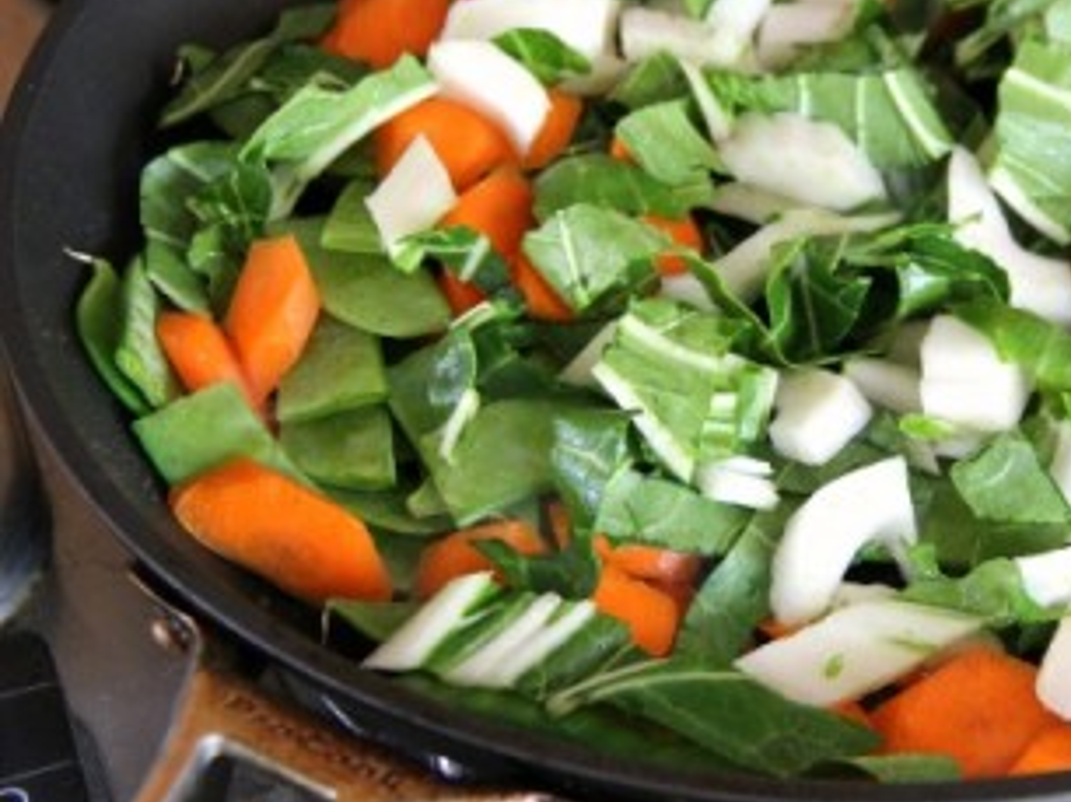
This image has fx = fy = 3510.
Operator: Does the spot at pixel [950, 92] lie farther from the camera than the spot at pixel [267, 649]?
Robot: yep
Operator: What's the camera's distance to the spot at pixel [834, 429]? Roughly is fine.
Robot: 58 centimeters
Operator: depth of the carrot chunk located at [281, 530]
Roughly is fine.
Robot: 55 centimeters
